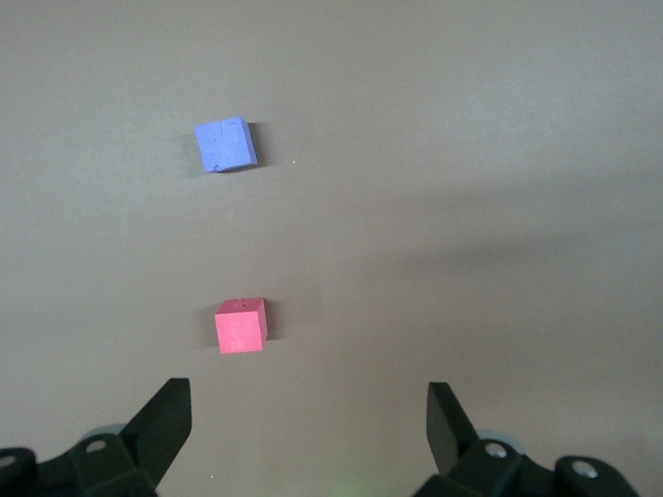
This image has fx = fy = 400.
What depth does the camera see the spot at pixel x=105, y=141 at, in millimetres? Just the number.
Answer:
555
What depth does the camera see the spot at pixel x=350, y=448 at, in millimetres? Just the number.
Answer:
666
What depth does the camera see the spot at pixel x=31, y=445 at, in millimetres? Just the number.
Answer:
635
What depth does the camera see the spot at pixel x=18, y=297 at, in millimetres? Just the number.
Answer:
590
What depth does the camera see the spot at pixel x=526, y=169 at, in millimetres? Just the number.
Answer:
593
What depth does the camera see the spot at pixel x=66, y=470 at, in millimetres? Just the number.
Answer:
97
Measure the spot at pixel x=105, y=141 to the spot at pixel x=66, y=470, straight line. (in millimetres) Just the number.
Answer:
564
